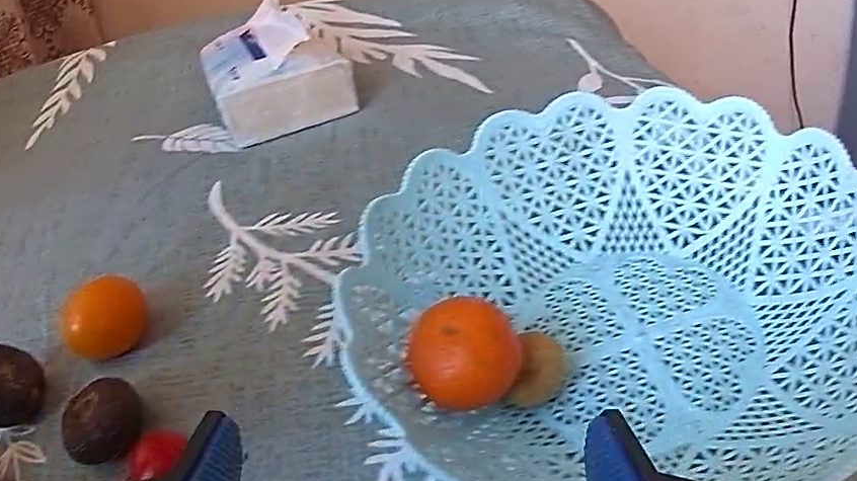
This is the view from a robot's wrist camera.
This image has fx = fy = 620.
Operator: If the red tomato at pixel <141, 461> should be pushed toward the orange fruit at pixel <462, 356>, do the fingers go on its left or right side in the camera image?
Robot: Left.
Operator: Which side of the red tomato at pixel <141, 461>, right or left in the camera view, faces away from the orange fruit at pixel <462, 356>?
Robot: Left.
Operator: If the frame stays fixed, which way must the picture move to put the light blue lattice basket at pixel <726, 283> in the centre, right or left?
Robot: Left.
